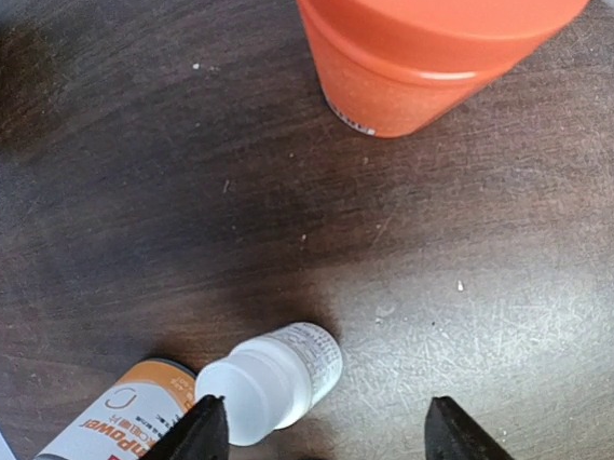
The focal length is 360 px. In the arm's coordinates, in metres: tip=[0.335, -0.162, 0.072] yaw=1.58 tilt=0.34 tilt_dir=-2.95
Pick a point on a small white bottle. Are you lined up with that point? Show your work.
Small white bottle: at (278, 374)
Where the gripper would land: (336, 342)
Error right in the picture: about -0.015 m
Error up in the picture: about 0.009 m (measured in the arm's xy plane; from this camera angle, the point appears below the landing spot)
Picture right, in the arm's axes = (cos(yaw), sin(yaw)) = (cos(1.58), sin(1.58)) = (-0.009, 1.000)
Picture up, in the arm's axes = (-sin(yaw), cos(yaw)) = (-1.000, -0.009)
Move = error right * picture right + error up * picture up = -0.015 * (-0.009, 1.000) + 0.009 * (-1.000, -0.009) = (-0.009, -0.015) m
Goal = tip + move = (0.335, -0.162) + (-0.009, -0.015) = (0.326, -0.177) m
Distance to move = sqrt((-0.009)^2 + (-0.015)^2) = 0.017 m
Lined up (within 0.02 m)? 0.017 < 0.02, so yes
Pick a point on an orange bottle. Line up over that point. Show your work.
Orange bottle: at (408, 35)
Where the gripper would land: (336, 342)
Error right in the picture: about 0.014 m
Error up in the picture: about 0.083 m
Picture right, in the arm's axes = (cos(yaw), sin(yaw)) = (cos(1.58), sin(1.58)) = (-0.009, 1.000)
Picture up, in the arm's axes = (-sin(yaw), cos(yaw)) = (-1.000, -0.009)
Move = error right * picture right + error up * picture up = 0.014 * (-0.009, 1.000) + 0.083 * (-1.000, -0.009) = (-0.083, 0.013) m
Goal = tip + move = (0.335, -0.162) + (-0.083, 0.013) = (0.252, -0.149) m
Distance to move = sqrt((-0.083)^2 + 0.013^2) = 0.084 m
Already lined up (within 0.02 m)? 0.084 >= 0.02, so no
